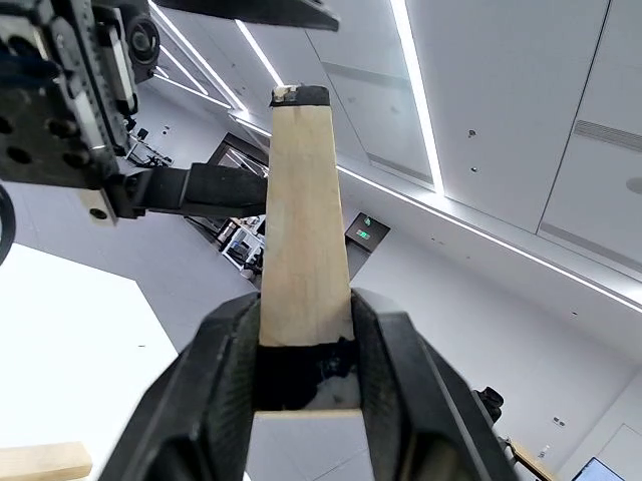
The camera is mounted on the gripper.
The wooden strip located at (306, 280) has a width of 26 millimeters.
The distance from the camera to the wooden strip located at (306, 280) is 98 millimeters.
